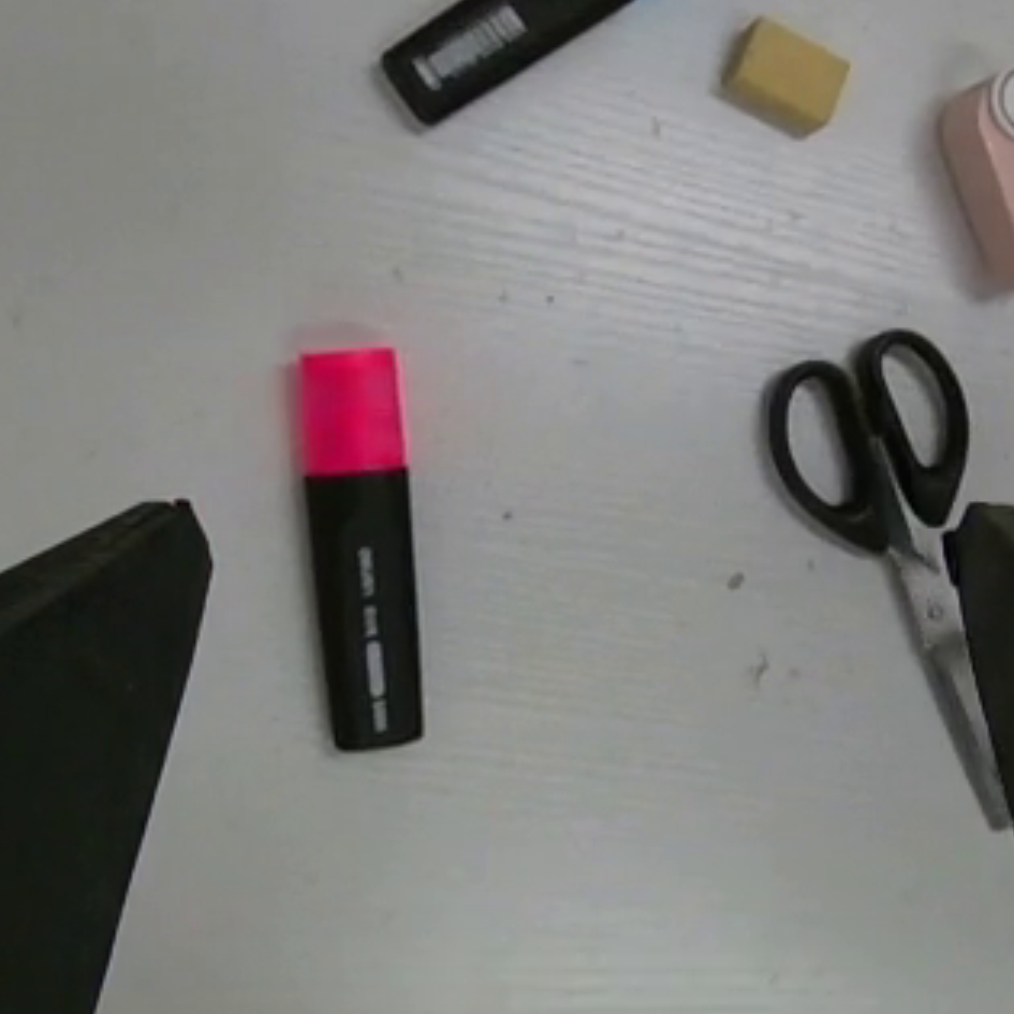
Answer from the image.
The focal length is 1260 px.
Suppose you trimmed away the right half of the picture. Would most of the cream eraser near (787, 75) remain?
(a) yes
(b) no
(b)

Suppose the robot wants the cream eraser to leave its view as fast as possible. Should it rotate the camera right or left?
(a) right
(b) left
(b)

